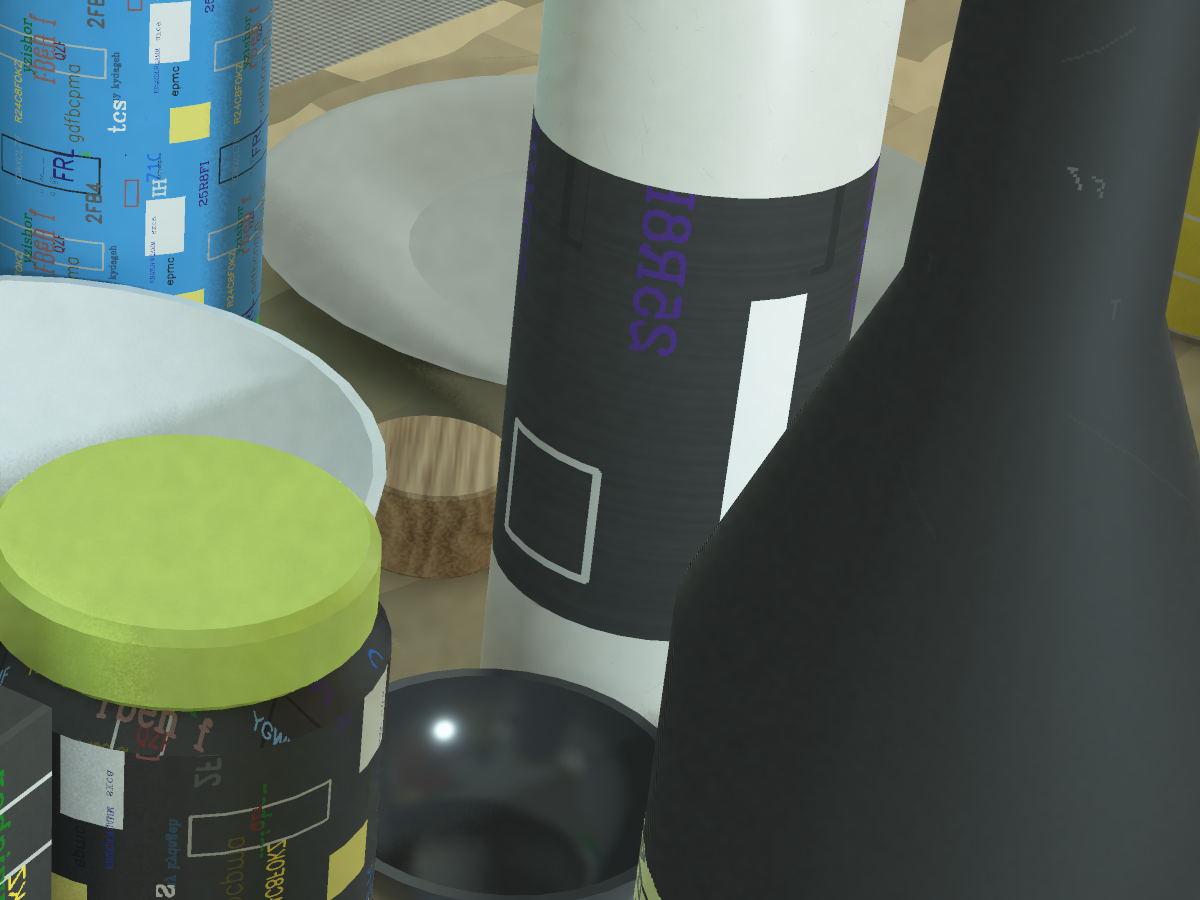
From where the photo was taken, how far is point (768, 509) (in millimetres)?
340

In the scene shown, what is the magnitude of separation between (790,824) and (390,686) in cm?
28.5

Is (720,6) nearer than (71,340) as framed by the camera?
Yes

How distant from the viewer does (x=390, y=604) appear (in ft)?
2.262

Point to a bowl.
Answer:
[510,789]

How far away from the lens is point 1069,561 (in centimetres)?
32.0

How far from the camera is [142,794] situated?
0.419 m

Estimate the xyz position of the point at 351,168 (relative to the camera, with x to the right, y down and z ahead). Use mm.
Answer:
(-81, -92, 889)

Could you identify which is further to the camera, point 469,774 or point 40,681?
point 469,774

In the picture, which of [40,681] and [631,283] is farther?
[631,283]

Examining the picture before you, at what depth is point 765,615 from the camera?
334mm

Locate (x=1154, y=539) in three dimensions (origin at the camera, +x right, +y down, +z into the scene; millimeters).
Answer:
(66, 11, 325)

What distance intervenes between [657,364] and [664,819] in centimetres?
23.3

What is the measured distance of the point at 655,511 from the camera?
59.8cm

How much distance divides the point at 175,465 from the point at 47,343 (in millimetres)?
243

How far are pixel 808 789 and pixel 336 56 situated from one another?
290.3 centimetres

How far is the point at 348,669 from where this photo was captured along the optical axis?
434 mm

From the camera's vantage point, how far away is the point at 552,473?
60.6cm
